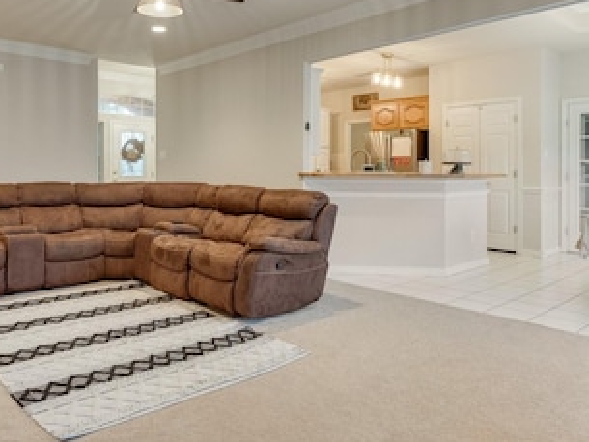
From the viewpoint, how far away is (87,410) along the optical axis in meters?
2.21

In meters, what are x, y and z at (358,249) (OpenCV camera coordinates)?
(0.62, 0.27, 5.41)

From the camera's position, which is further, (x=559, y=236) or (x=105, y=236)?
(x=559, y=236)

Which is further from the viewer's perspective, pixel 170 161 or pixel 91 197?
pixel 170 161

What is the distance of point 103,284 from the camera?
4.32 metres

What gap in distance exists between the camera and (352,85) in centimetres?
888

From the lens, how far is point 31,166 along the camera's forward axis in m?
5.79

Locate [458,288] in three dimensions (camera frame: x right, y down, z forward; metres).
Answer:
(1.44, 0.58, 4.87)

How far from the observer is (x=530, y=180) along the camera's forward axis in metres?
6.93

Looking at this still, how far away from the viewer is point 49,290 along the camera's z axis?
407cm

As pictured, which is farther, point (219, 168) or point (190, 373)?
point (219, 168)

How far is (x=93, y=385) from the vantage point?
2.44 meters

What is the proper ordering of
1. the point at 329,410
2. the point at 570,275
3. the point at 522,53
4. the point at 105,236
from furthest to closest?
1. the point at 522,53
2. the point at 570,275
3. the point at 105,236
4. the point at 329,410

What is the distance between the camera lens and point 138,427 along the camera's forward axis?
2129 millimetres

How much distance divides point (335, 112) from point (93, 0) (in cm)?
577

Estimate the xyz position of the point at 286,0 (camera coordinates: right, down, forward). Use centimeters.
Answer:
(-10, -211, 452)

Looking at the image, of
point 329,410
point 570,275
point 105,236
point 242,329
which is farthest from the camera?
point 570,275

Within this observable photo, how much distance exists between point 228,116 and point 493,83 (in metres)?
3.70

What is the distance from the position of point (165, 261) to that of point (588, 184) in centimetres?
586

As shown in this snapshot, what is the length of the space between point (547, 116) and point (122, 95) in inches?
271

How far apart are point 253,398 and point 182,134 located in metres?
5.05

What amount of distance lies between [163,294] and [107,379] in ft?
5.25

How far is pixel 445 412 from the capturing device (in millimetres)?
2478
